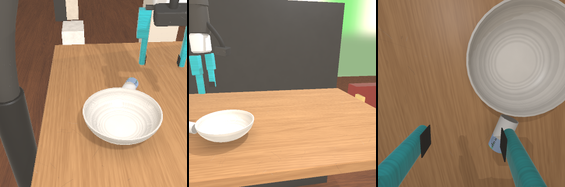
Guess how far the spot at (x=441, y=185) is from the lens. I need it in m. 0.273 m
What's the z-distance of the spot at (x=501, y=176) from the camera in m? 0.261 m
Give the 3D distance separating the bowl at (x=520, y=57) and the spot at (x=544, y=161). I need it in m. 0.213 m
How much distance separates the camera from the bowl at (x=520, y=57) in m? 0.214 m
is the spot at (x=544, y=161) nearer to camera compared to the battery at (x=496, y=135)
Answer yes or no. no
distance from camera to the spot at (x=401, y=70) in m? 0.233 m
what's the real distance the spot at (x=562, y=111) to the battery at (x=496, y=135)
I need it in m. 0.133 m
